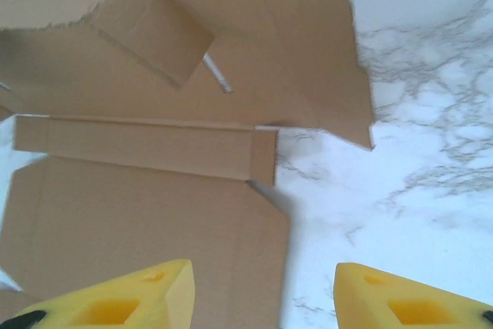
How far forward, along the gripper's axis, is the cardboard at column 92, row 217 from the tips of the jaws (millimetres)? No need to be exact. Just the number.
234

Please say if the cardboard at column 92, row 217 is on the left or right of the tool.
left

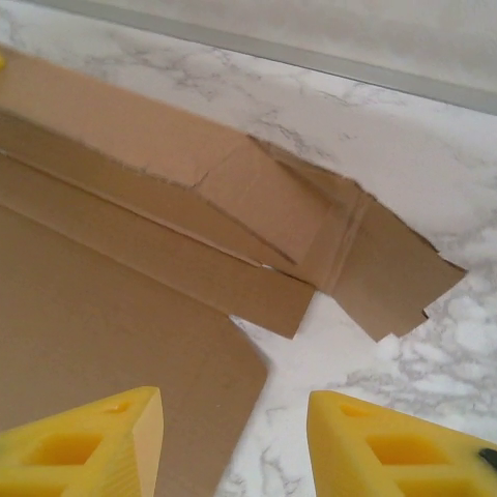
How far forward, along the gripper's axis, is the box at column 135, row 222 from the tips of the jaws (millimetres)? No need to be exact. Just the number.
264

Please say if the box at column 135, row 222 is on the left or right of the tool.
left

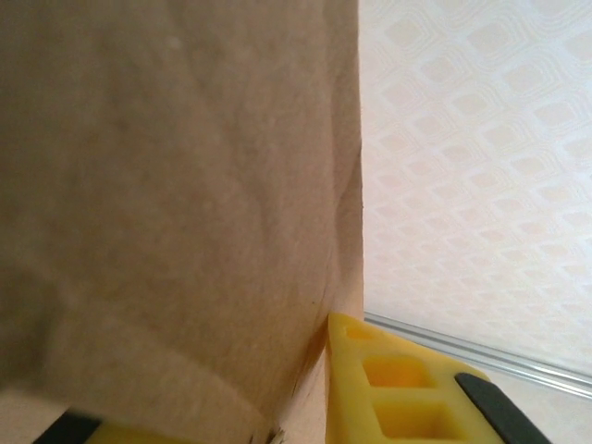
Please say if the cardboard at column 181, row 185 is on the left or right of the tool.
left

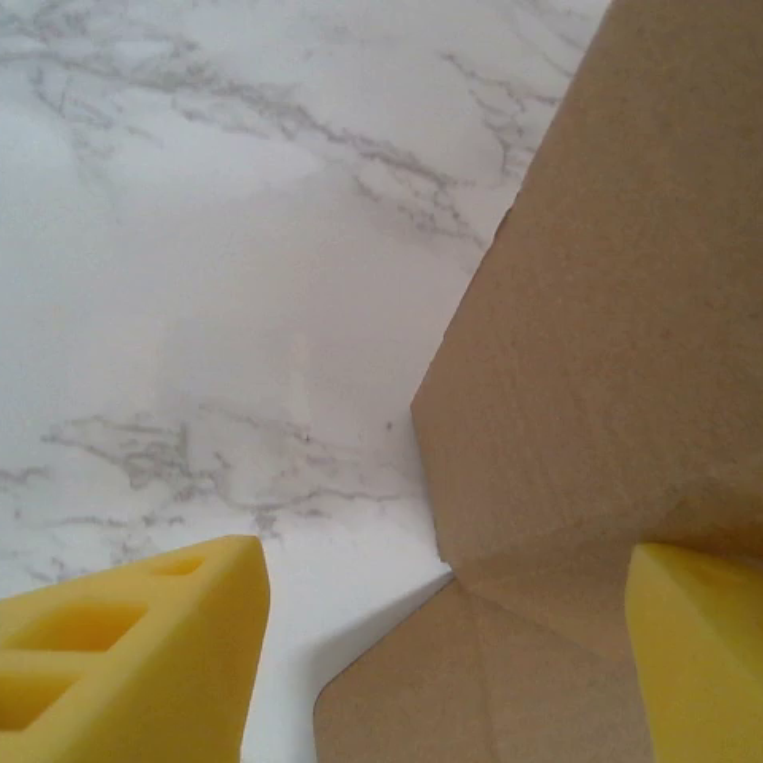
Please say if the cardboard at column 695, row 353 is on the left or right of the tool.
right

